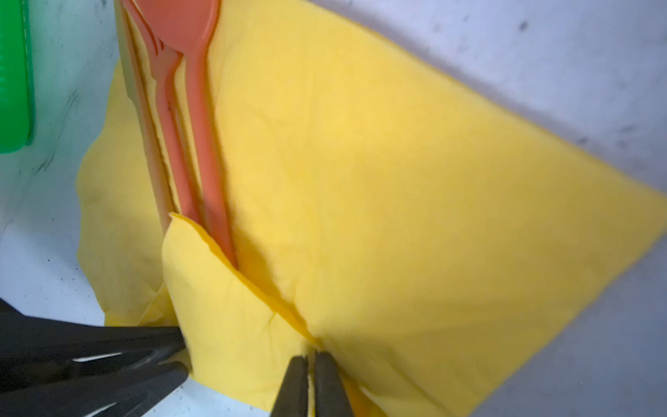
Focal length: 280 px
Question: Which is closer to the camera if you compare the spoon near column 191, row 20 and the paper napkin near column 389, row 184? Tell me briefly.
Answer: Closer: the paper napkin

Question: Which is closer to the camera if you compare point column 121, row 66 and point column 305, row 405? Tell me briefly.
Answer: Closer: point column 305, row 405

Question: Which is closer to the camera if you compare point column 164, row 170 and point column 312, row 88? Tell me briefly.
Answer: Closer: point column 312, row 88

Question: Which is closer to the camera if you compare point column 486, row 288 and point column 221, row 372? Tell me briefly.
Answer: Closer: point column 486, row 288

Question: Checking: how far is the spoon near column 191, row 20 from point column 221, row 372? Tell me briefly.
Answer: 133 mm

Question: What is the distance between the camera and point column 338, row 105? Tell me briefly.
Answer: Maybe 80 mm.

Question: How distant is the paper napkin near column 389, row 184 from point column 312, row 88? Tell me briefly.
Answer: ~35 mm

